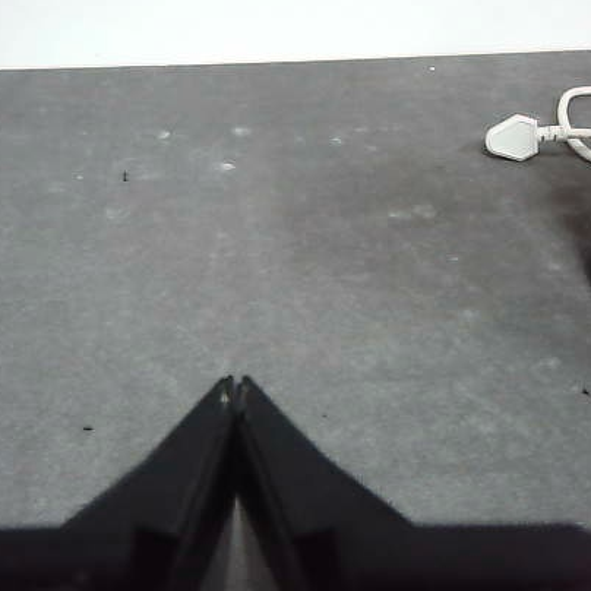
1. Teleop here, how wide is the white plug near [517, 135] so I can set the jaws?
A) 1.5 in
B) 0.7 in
A
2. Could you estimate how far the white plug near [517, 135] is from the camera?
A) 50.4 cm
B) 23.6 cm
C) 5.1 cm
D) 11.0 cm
A
